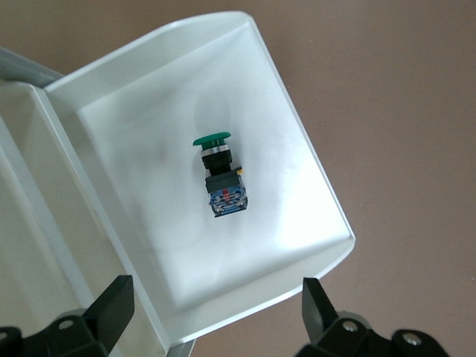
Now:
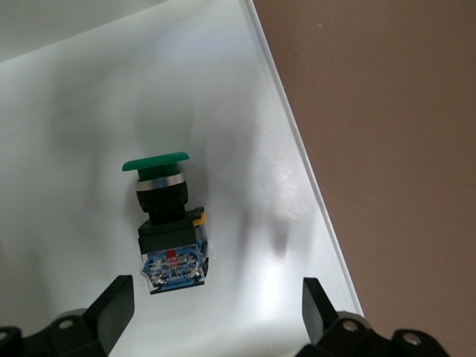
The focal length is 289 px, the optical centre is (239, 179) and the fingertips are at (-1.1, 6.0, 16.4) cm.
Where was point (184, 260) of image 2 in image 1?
[233, 195]
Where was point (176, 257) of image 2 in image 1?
[228, 193]
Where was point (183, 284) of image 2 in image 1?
[233, 210]
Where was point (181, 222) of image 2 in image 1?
[229, 172]
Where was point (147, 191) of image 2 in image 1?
[208, 155]
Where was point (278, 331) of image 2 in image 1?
[296, 242]
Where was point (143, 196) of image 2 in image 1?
[206, 159]
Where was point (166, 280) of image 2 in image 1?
[224, 208]
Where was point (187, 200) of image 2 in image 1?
[231, 161]
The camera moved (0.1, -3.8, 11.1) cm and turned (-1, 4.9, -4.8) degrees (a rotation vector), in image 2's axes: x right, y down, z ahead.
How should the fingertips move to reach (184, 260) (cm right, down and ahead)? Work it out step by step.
Same point in image 1: (233, 195)
Lens distortion: small
Corrected for the turn = (233, 195) rotated by (1, -4.9, 4.8) degrees = (207, 188)
Disparity in y = 188 - 260 = -72 px
Pixels from centre = 188 - 179 = 9 px
Depth = (focal length * move down - pixels from centre * move ahead) / disparity = (289 * (-3.8) - 9 * 11.1) / (-72) = (-1098.2 - 99.9) / (-72) = -1198.1 / (-72) = 16.6 cm
Right of the camera = (x - centre x) * depth / focal length = (184 - 239) * 16.6 / 289 = -3.2 cm
Down from the camera = (y - centre y) * depth / focal length = (260 - 179) * 16.6 / 289 = 4.7 cm
From the fingertips = (right, down, depth) - fingertips = (-3.2, 4.7, 16.6) - (-1.1, 6.0, 16.4) = (-2.1, -1.3, 0.2) cm
Between the fingers? maybe
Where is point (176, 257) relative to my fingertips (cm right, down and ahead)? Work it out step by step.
Same point in image 1: (228, 193)
Lens distortion: small
Corrected for the turn = (228, 193) rotated by (1, -4.9, 4.8) degrees = (202, 186)
Disparity in y = 186 - 257 = -71 px
Pixels from centre = 186 - 179 = 7 px
Depth = (focal length * move down - pixels from centre * move ahead) / disparity = (289 * (-3.8) - 7 * 11.1) / (-71) = (-1098.2 - 77.7) / (-71) = -1175.9 / (-71) = 16.6 cm
Right of the camera = (x - centre x) * depth / focal length = (176 - 239) * 16.6 / 289 = -3.6 cm
Down from the camera = (y - centre y) * depth / focal length = (257 - 179) * 16.6 / 289 = 4.5 cm
From the fingertips = (right, down, depth) - fingertips = (-3.6, 4.5, 16.6) - (-1.1, 6.0, 16.4) = (-2.5, -1.5, 0.2) cm
Between the fingers? maybe
